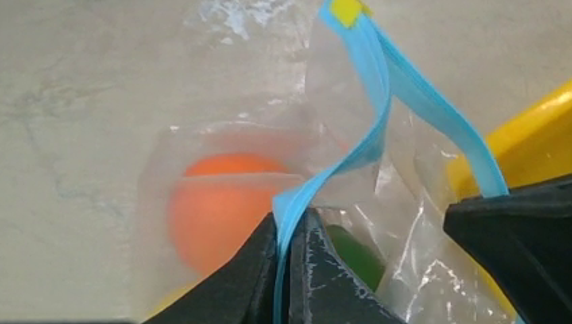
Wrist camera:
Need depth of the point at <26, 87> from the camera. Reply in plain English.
It's about 429 millimeters away.
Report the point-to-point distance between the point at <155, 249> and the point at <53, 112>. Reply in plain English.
About 127 millimeters apart.
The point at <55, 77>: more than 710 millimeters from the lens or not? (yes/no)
No
